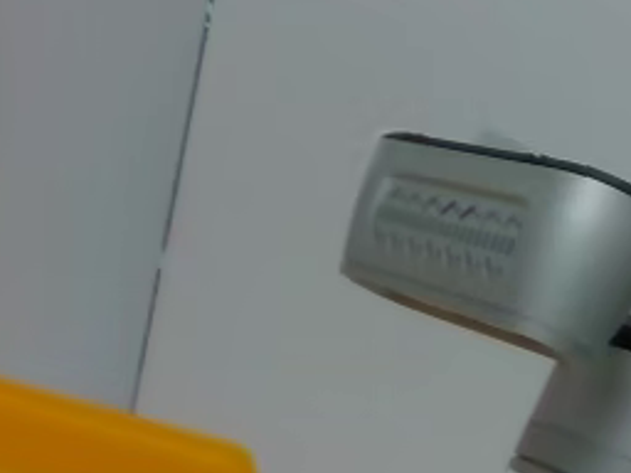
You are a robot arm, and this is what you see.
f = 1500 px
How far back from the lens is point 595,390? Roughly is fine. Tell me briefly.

Looking through the camera, point 595,390 is about 44 cm away.

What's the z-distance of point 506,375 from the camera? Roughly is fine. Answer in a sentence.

In this image, the depth of point 506,375 is roughly 89 cm.

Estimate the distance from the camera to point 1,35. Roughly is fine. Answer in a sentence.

Relative to the camera, point 1,35 sits at a depth of 74 cm.

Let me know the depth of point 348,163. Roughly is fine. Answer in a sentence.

The distance from the camera to point 348,163 comes out to 92 cm.

